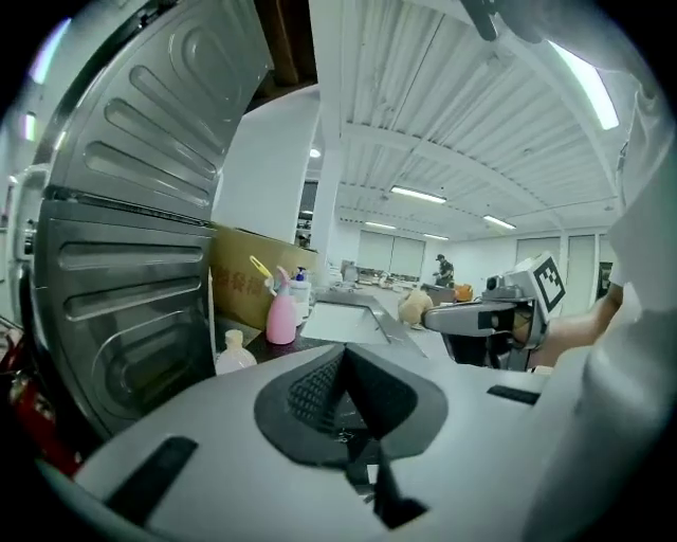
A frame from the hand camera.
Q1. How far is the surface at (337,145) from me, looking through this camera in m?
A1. 1.88

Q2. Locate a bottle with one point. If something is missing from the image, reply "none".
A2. (233,356)

